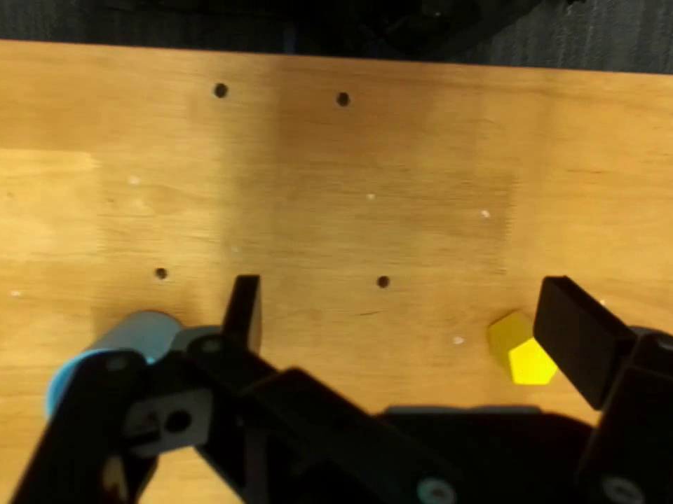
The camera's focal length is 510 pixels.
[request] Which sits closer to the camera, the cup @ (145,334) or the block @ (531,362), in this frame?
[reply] The cup
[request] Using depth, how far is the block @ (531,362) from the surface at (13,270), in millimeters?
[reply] 385 mm
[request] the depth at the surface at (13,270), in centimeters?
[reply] 36.6 cm
